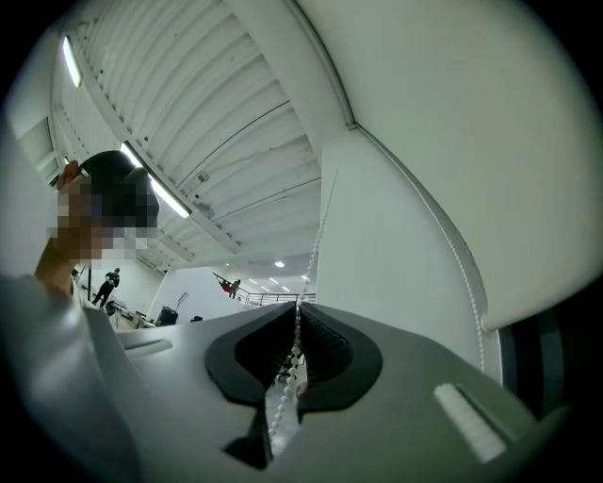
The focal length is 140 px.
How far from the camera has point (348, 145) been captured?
20.84 inches

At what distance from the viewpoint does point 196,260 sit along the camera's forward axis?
289.0 cm

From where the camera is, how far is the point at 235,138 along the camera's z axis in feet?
3.37

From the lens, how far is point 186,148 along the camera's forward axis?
108.7cm

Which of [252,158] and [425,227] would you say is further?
[252,158]

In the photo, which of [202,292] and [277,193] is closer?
[277,193]

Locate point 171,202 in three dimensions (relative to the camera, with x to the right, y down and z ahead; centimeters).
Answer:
(-145.4, -38.4, 126.5)

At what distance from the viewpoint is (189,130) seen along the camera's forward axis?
94.7 centimetres

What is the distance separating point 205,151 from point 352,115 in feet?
4.39

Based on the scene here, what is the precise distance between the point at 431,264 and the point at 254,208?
1760 mm

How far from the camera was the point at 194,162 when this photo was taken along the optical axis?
4.008 ft

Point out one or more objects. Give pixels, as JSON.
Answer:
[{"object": "chain", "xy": [313, 254]}]

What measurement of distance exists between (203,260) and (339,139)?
10.658 feet

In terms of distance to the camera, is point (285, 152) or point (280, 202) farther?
point (280, 202)

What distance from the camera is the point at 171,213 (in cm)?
193.8

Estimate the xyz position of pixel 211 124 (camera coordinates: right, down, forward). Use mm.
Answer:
(-769, -975, 921)

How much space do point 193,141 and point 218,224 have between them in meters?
1.27

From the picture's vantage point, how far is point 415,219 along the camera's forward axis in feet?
0.66
